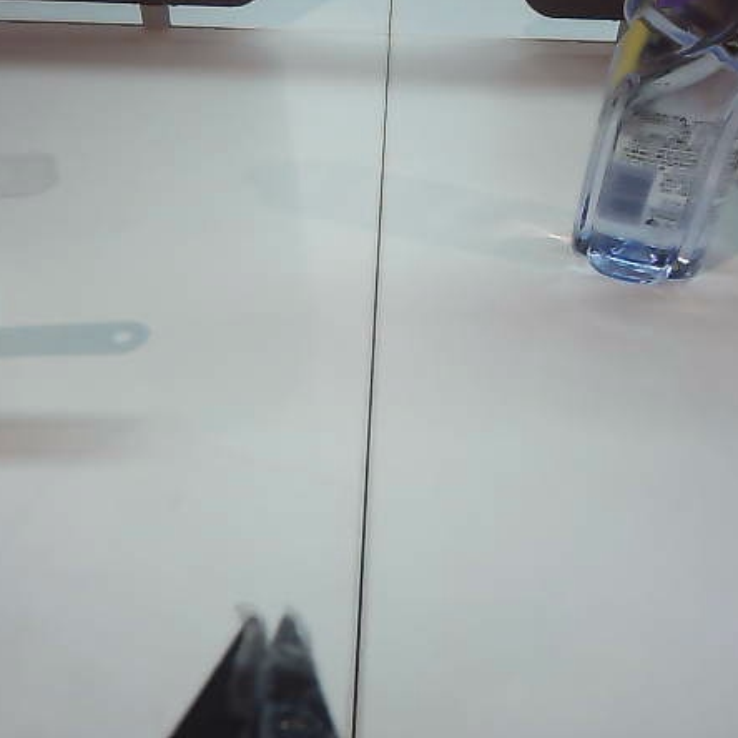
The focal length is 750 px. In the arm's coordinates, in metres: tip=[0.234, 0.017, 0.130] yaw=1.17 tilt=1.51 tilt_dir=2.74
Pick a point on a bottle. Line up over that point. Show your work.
Bottle: pixel (675, 105)
Spot straight below the gripper: below the picture
Gap right in the picture ≈ 0.142 m
Gap up in the picture ≈ 0.263 m
Picture right, in the arm's axes = (cos(yaw), sin(yaw)) = (cos(1.17), sin(1.17)) = (0.390, 0.921)
Picture up, in the arm's axes = (-sin(yaw), cos(yaw)) = (-0.921, 0.390)
Move = gap right × picture right + gap up × picture up = 0.142 × (0.390, 0.921) + 0.263 × (-0.921, 0.390) = (-0.187, 0.233) m
New position = tip + move = (0.234, 0.017) + (-0.187, 0.233) = (0.047, 0.250) m
Length of the move = √((-0.187)² + 0.233²) = 0.299 m
Already lined up (within 0.02 m)? 0.299 ≥ 0.02, so no
